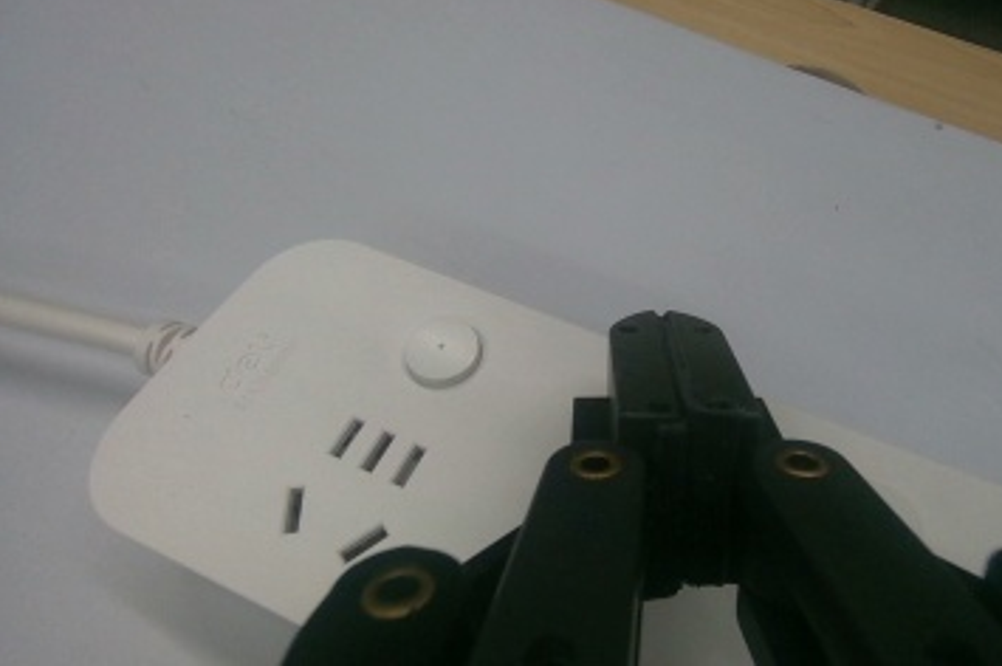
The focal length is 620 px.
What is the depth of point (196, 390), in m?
0.110
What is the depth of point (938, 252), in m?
0.184
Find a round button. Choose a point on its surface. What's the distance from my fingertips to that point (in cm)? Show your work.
Where the fingertips would meet: at (640, 362), depth ≈ 11.2 cm
Round button: at (441, 354), depth ≈ 11.6 cm
Ahead = object depth − fingertip depth = 11.6 − 11.2 = 0.4 cm
Right of the fingertips ≈ -3.7 cm
Down from the fingertips ≈ -0.1 cm
Total distance = √(ahead² + right² + down²) = √(0.4² + (-3.7)² + (-0.1)²) = 3.7 cm
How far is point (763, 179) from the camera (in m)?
0.195
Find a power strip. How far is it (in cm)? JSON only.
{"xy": [340, 433], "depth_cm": 10.8}
